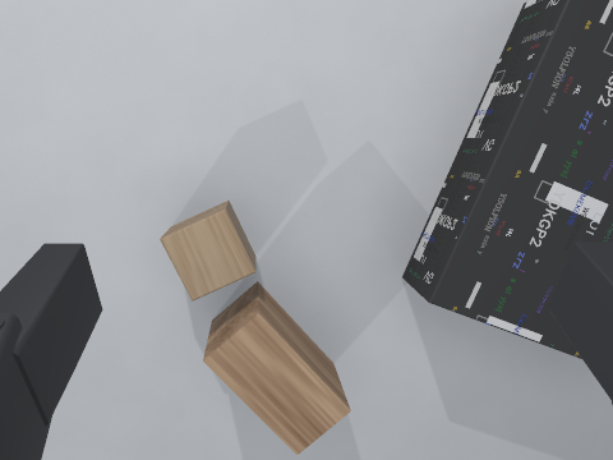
* **finger-to-cube located at 210,251 gap:** 114 millimeters
* **gripper approach offset of the block located at 276,368:** 57 millimeters
* **the block located at 276,368 horizontal offset from tool tip:** Left: 15 millimeters
* **fingertip-to-box located at 570,166 distance:** 157 millimeters
* **the spot at pixel 115,401 from gripper fingertips:** 199 millimeters
